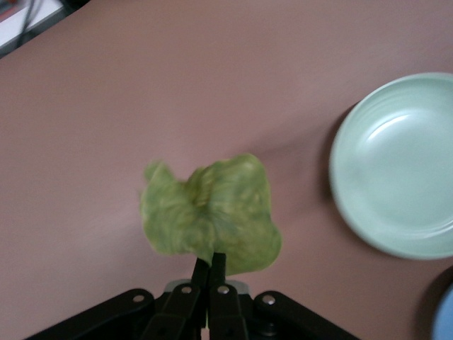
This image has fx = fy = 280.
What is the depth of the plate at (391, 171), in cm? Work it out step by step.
Real size: about 18.4 cm
Edge pixels: (391, 82), (391, 253)
Apparent size = 253 - 82 = 171 px
Depth = focal length * real size / apparent size = 280 * 18.4 / 171 = 30.1 cm
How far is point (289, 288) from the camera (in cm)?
32.5
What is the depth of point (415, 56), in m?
0.311
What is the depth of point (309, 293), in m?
0.323
